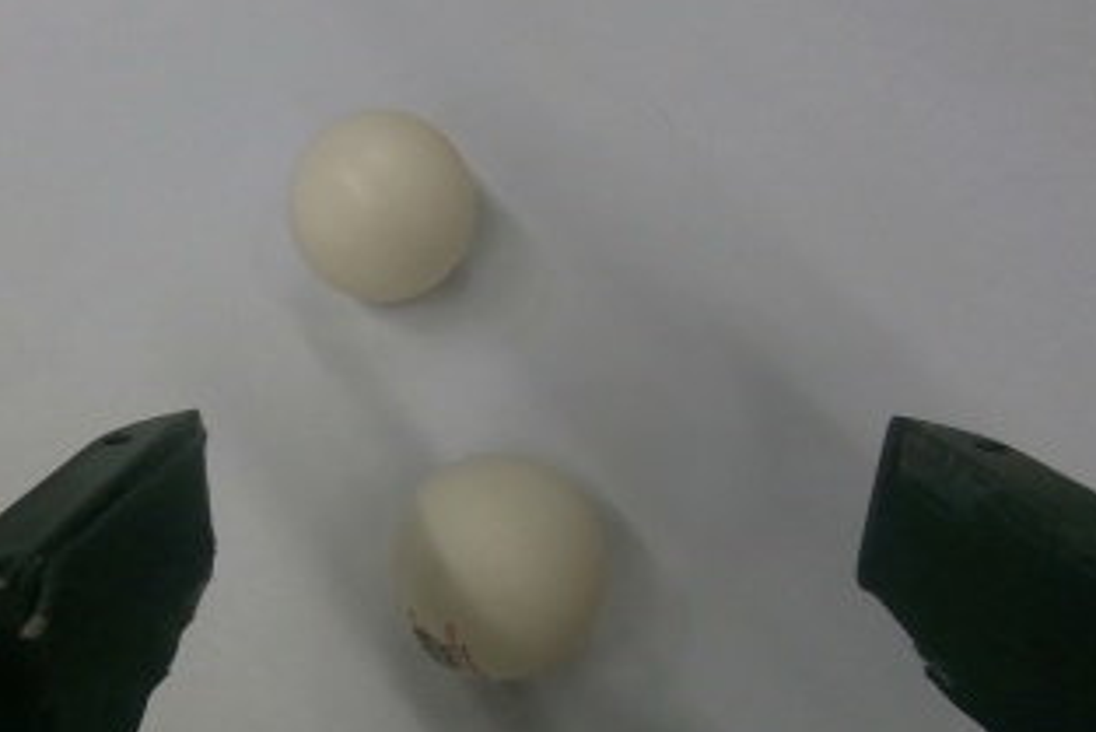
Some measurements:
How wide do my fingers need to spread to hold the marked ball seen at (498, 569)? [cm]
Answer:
It measures about 4 cm.
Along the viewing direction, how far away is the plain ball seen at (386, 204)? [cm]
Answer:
Roughly 15 cm.
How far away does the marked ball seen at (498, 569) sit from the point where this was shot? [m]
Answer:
About 0.12 m.
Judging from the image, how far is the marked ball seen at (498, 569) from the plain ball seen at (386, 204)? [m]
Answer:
About 0.07 m apart.
